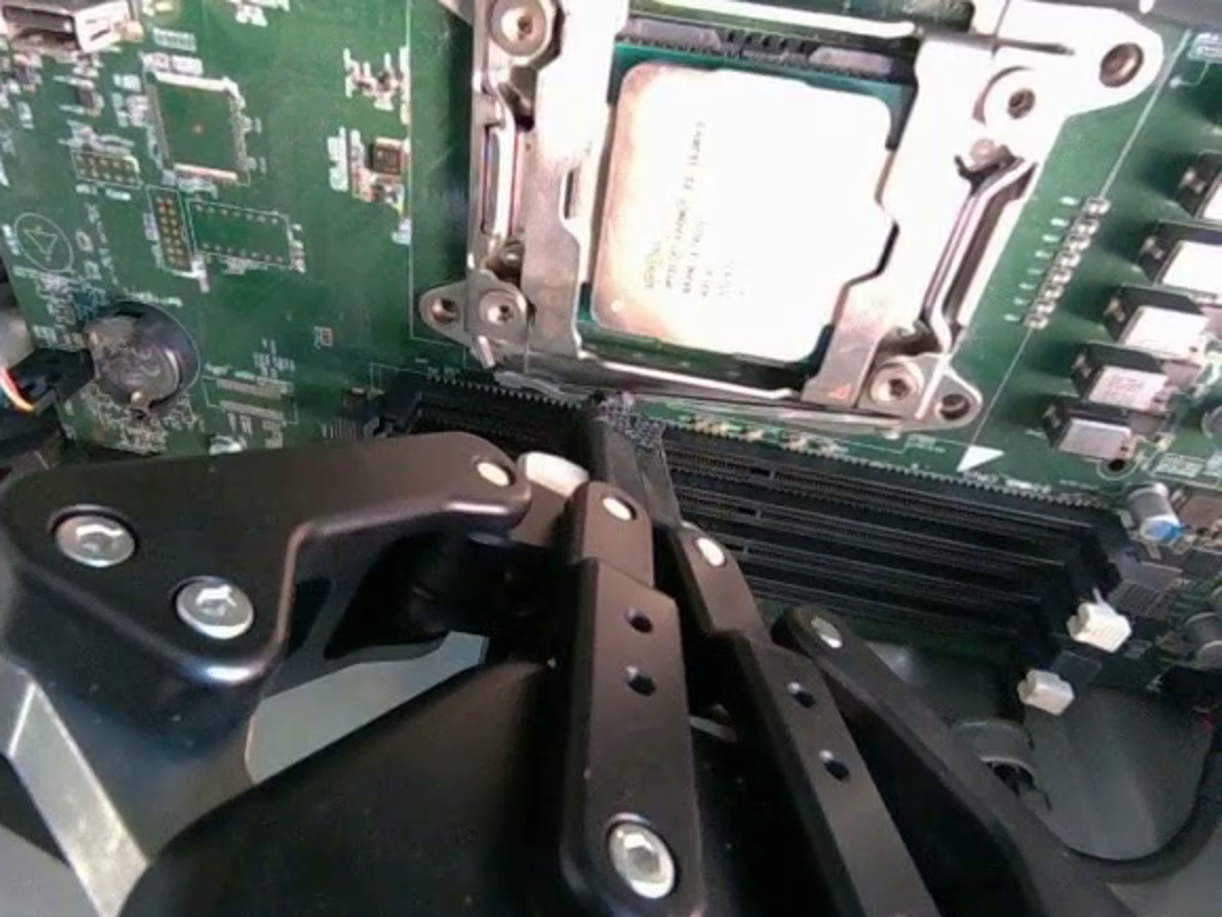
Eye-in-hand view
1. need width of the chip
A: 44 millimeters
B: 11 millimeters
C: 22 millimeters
A
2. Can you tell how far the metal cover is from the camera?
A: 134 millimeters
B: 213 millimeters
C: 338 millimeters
A
